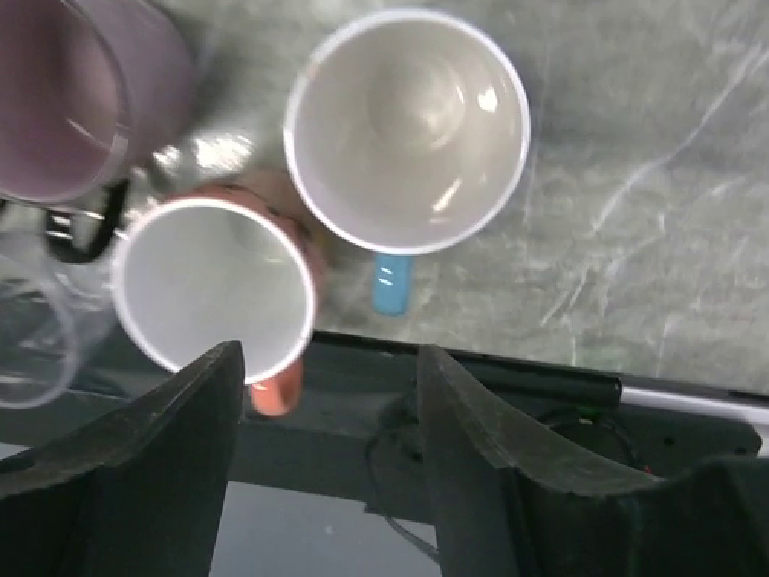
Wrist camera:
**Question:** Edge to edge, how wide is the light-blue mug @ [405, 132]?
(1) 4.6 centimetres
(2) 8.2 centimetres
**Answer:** 2

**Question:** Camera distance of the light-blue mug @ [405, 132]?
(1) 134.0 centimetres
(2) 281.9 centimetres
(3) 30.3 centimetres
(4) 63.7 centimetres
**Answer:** 3

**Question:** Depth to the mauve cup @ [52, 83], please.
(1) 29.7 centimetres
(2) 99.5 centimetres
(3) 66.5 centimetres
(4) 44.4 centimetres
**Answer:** 1

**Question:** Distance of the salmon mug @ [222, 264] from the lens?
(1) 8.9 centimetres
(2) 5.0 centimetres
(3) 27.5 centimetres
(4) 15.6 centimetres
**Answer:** 3

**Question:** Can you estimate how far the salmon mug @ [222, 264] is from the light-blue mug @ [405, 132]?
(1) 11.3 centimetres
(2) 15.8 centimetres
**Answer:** 1

